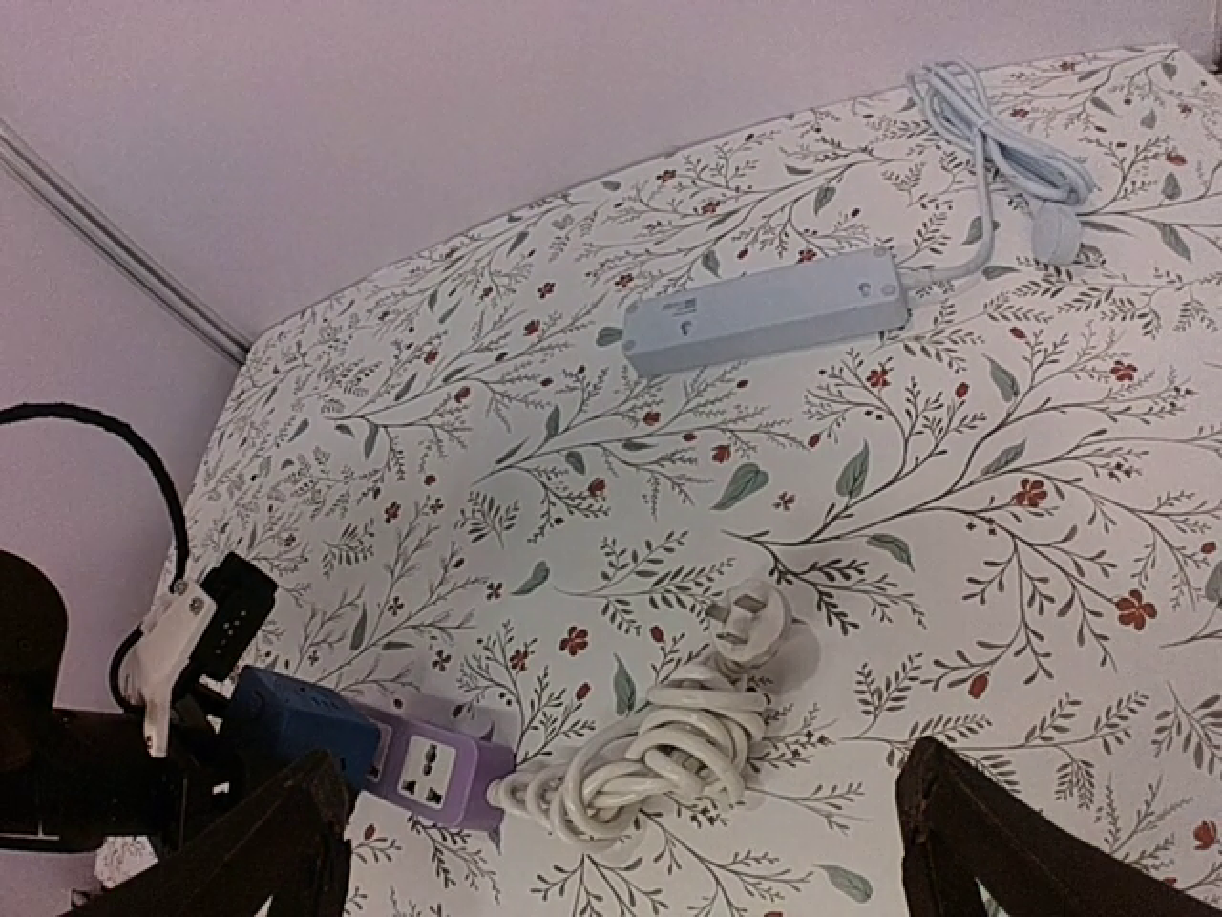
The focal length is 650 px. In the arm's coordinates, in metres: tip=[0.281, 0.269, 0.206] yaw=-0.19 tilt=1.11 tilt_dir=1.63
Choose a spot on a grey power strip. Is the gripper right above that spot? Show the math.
Grey power strip: at (764, 316)
Where the gripper would land: (834, 813)
Gap right in the picture ≈ 0.013 m, after correcting for the viewing angle (in raw pixels, the point is left of the landing spot)
Gap up in the picture ≈ 0.258 m
Picture right, in the arm's axes = (cos(yaw), sin(yaw)) = (cos(-0.19), sin(-0.19)) = (0.982, -0.189)
Picture up, in the arm's axes = (-sin(yaw), cos(yaw)) = (0.189, 0.982)
Move = gap right × picture right + gap up × picture up = 0.013 × (0.982, -0.189) + 0.258 × (0.189, 0.982) = (0.062, 0.251) m
New position = tip + move = (0.281, 0.269) + (0.062, 0.251) = (0.343, 0.520) m
Distance to move = √(0.062² + 0.251²) = 0.259 m
Lined up (within 0.02 m)? 0.259 ≥ 0.02, so no
